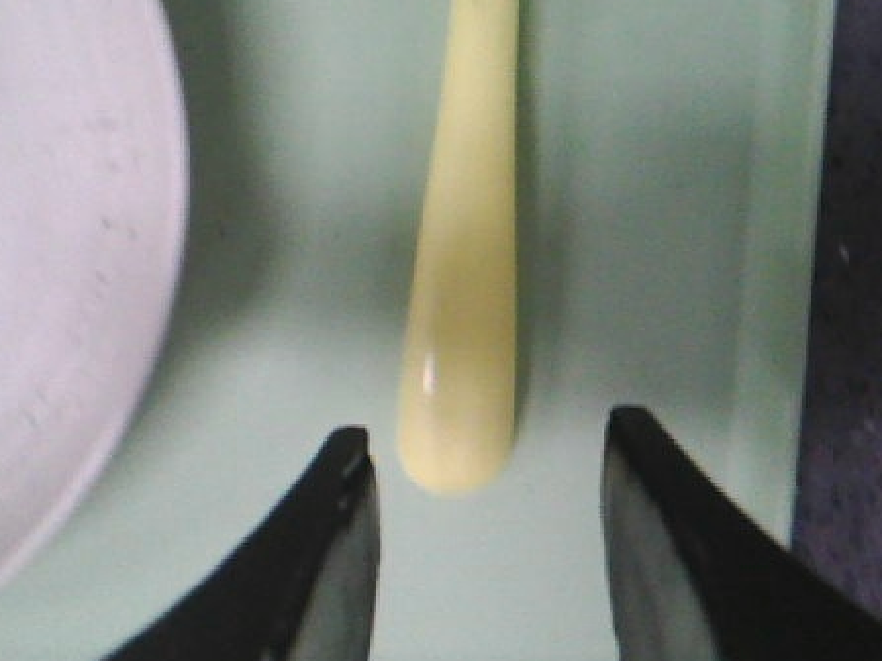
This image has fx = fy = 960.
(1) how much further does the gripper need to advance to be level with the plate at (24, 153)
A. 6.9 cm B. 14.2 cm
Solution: A
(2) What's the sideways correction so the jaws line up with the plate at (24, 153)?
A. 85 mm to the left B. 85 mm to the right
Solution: A
